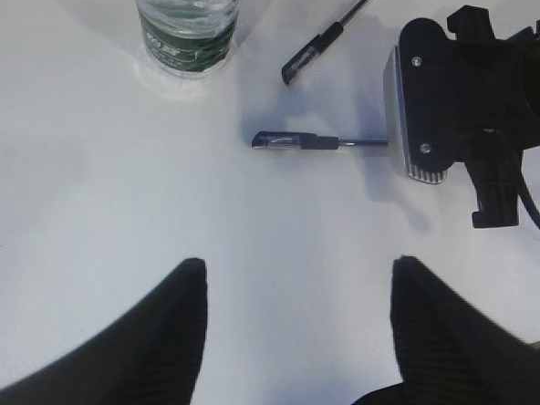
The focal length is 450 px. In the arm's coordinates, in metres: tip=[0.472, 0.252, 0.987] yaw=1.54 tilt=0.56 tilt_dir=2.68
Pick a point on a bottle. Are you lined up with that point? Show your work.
Bottle: pixel (187, 17)
Where the gripper would land: (221, 252)
Error right in the image ≈ -0.032 m
Error up in the image ≈ 0.129 m
Image right, in the arm's axes = (cos(yaw), sin(yaw)) = (cos(1.54), sin(1.54)) = (0.031, 1.000)
Image up, in the arm's axes = (-sin(yaw), cos(yaw)) = (-1.000, 0.031)
Move = error right * image right + error up * image up = -0.032 * (0.031, 1.000) + 0.129 * (-1.000, 0.031) = (-0.130, -0.028) m
Target = tip + move = (0.472, 0.252) + (-0.130, -0.028) = (0.342, 0.224) m
Distance to move = sqrt((-0.130)^2 + (-0.028)^2) = 0.133 m
Lined up (within 0.02 m)? 0.133 >= 0.02, so no
